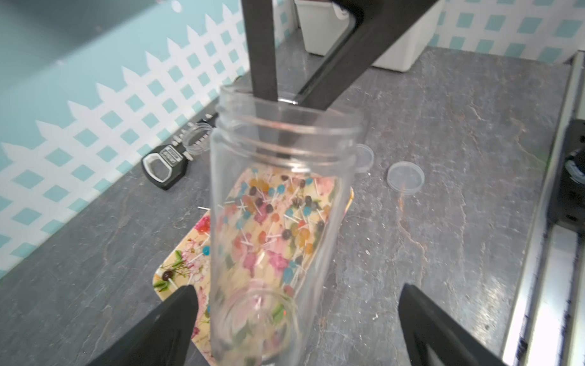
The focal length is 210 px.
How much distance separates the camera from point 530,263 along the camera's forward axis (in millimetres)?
257

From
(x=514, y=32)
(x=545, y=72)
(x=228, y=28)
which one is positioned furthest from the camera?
(x=228, y=28)

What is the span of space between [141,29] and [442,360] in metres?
0.662

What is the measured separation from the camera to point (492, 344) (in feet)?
0.748

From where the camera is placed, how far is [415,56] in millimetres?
483

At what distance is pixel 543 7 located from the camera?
411mm

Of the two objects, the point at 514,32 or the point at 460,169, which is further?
the point at 514,32

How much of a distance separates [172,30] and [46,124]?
31.6 cm

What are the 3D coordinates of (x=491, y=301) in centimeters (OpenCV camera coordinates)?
(23.3, 12.9, 24.7)

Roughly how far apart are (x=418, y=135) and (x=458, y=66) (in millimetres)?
228

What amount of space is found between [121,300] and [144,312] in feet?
0.177

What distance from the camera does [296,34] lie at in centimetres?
72.9

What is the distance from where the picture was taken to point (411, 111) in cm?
42.8

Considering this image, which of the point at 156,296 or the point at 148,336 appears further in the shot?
the point at 156,296

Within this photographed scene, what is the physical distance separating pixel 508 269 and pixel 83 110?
766mm

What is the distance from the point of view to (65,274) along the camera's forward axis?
0.396 metres

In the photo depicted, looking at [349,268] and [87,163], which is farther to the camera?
[87,163]

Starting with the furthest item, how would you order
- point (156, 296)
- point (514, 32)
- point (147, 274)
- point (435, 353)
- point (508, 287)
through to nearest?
point (514, 32) > point (147, 274) > point (156, 296) > point (508, 287) > point (435, 353)

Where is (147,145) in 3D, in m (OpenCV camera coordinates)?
(-0.382, -0.094, 0.568)

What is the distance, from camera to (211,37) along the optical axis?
1.914 ft

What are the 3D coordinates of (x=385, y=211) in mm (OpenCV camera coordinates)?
(145, 41, 331)

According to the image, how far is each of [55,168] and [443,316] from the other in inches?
26.30

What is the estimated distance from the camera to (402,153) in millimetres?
379
